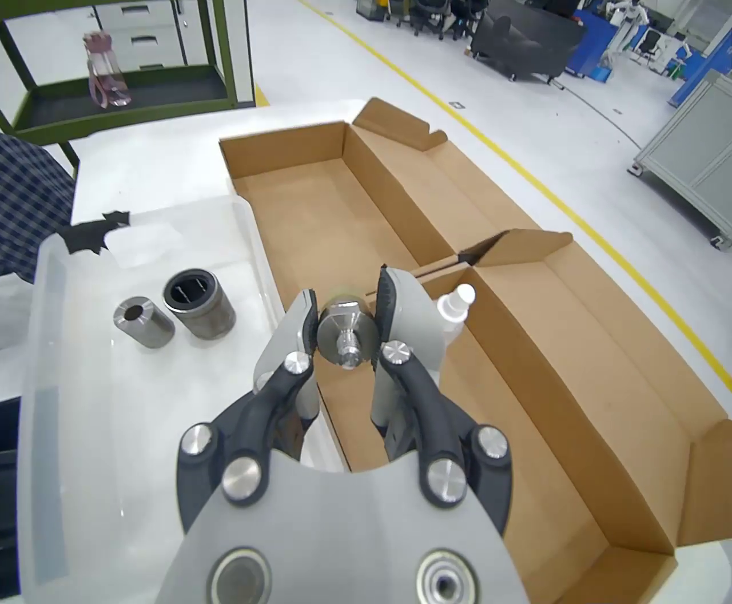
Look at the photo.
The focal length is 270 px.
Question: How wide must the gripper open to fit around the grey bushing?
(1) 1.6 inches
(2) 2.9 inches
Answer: (1) 1.6 inches

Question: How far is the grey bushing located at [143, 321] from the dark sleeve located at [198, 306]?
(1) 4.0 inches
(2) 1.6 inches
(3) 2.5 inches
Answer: (3) 2.5 inches

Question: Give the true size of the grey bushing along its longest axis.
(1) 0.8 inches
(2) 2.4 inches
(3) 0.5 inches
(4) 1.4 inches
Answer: (2) 2.4 inches

